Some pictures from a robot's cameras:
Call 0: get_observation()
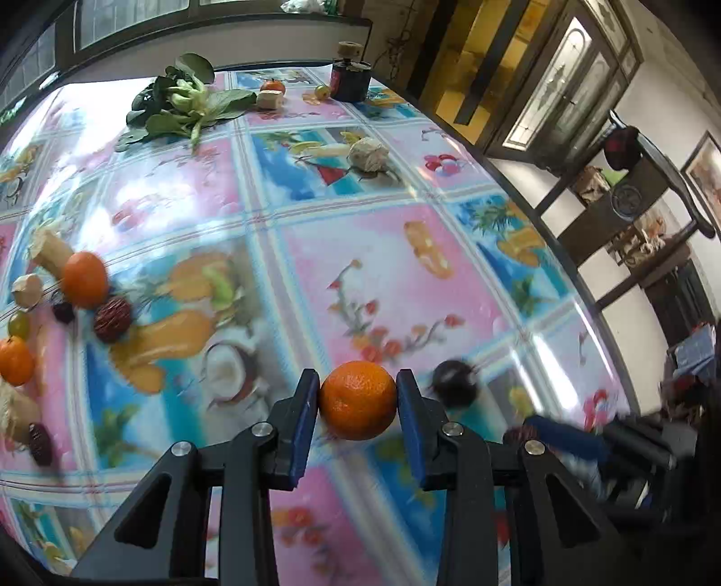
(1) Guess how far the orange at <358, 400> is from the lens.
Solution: Estimated at 10.7 centimeters.
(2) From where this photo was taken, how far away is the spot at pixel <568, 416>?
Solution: It's 15.4 centimeters away.
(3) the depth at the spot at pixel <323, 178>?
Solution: Close to 21.2 centimeters.
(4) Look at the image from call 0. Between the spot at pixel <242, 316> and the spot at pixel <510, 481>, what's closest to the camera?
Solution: The spot at pixel <510, 481>, I think.
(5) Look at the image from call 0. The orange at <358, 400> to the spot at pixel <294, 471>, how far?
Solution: Around 4.4 centimeters.
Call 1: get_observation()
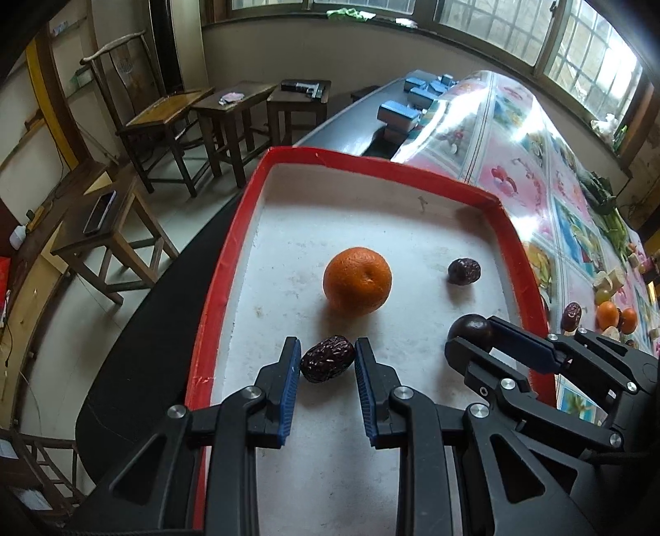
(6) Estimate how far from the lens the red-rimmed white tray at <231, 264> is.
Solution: Looks like 13.0 centimeters.
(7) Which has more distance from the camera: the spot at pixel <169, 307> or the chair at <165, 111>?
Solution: The chair at <165, 111>.
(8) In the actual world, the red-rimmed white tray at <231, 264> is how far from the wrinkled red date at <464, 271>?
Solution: Roughly 14.3 centimeters.
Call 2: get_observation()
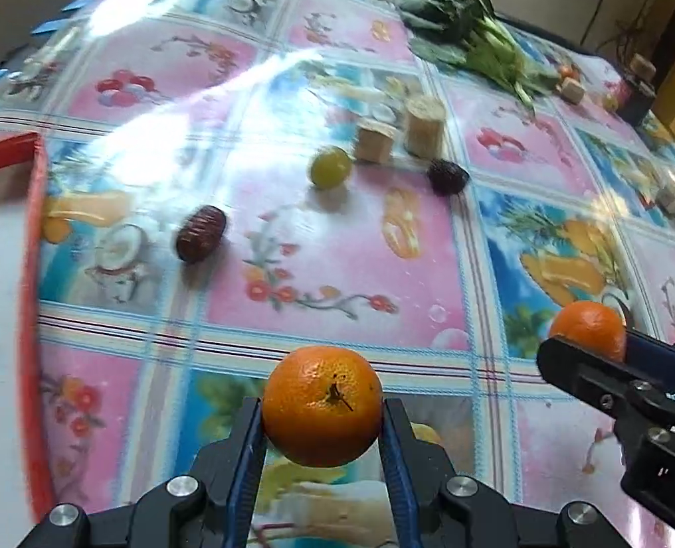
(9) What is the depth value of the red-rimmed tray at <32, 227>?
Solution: Around 15.5 centimeters.
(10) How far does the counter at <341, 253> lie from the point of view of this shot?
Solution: 21.0 centimeters from the camera.
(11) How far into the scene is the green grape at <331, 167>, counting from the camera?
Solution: Roughly 22.4 centimeters from the viewpoint.
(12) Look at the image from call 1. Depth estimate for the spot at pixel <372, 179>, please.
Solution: Depth: 18.5 centimeters.
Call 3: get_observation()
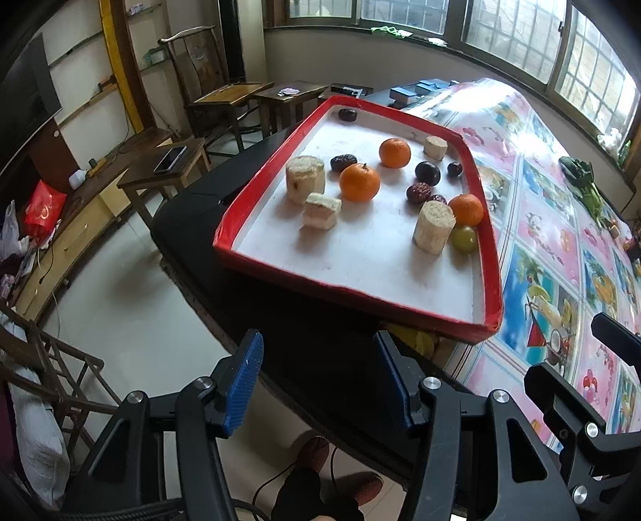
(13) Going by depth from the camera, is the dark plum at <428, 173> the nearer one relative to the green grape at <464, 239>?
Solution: no
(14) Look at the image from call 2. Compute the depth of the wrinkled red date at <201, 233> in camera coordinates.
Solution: Around 18.5 centimeters.
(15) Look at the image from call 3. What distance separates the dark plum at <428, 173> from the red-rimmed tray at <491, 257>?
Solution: Estimated: 11.1 centimeters.
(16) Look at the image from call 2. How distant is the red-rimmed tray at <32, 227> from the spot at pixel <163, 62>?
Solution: About 19.2 centimeters.
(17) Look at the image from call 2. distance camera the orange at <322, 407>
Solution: 10.0 centimeters.
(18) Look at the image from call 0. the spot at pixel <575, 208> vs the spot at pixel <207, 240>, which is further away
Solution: the spot at pixel <575, 208>
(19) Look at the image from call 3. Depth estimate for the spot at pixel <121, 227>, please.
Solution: About 119.3 centimeters from the camera.
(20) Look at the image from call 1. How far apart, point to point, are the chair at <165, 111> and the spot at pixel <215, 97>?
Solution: Just about 25.2 centimeters.
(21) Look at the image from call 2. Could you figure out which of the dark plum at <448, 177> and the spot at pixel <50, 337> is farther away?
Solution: The dark plum at <448, 177> is the more distant one.
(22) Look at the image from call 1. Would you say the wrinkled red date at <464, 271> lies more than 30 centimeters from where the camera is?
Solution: no
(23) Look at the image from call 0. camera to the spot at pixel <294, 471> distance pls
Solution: Roughly 6.8 centimeters from the viewpoint.
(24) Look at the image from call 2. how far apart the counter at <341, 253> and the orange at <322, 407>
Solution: roughly 11.9 centimeters
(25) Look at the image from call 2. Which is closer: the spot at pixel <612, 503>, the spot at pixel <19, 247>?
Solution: The spot at pixel <612, 503> is closest.
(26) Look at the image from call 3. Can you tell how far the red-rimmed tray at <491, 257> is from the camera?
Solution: Around 16.5 centimeters.
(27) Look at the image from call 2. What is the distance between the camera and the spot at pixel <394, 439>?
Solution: Looks like 9.6 centimeters.
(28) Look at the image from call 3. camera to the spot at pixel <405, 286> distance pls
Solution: Its depth is about 17.3 centimeters.
